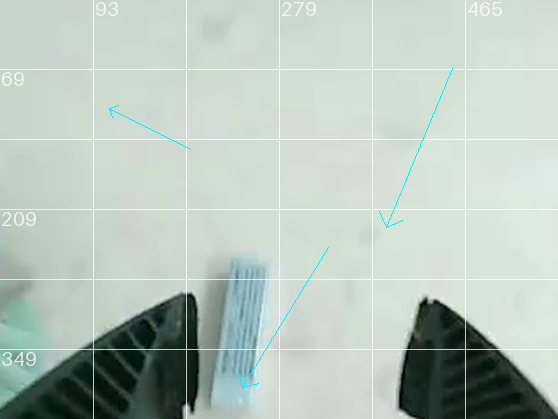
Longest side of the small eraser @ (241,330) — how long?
6.5 cm
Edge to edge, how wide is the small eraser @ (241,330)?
1.8 cm
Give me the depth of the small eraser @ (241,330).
33.4 cm
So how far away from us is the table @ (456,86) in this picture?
41.0 cm
